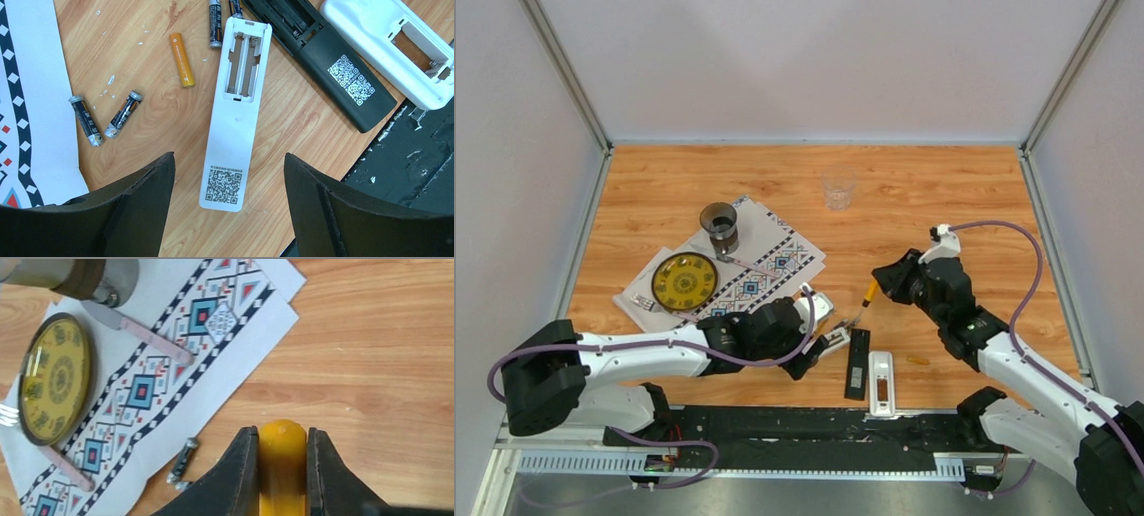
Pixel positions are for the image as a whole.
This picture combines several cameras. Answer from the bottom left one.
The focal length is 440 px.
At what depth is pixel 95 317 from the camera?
0.498m

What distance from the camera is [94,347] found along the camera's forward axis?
48.8 cm

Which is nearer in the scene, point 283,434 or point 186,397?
point 283,434

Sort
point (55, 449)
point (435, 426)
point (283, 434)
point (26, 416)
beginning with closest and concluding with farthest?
point (283, 434)
point (435, 426)
point (55, 449)
point (26, 416)

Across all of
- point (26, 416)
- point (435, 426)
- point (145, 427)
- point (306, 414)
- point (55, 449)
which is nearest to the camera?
point (435, 426)

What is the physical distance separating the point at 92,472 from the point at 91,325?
158 mm

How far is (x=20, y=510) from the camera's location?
55.8 centimetres

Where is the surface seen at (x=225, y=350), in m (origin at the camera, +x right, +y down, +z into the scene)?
(0.000, -0.030, 0.356)

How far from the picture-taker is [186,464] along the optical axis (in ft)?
1.192

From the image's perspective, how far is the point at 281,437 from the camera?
4.99 inches

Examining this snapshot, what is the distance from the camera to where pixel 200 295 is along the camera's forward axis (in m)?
0.389

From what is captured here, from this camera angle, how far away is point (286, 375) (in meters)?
0.313

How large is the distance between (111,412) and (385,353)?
287 millimetres

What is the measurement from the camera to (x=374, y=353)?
0.267 meters

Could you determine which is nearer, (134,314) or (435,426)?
(435,426)

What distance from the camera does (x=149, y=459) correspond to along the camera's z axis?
0.392 metres

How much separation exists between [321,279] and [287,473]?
0.687 feet

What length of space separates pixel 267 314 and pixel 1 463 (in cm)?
45.9

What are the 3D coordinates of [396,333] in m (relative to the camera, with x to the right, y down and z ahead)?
(0.104, -0.033, 0.259)

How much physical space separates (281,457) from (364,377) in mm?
162

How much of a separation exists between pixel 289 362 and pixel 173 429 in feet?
0.415

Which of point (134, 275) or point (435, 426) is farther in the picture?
point (134, 275)

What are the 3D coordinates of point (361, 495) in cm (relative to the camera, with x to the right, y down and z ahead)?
(2.7, 2.2, 8.6)
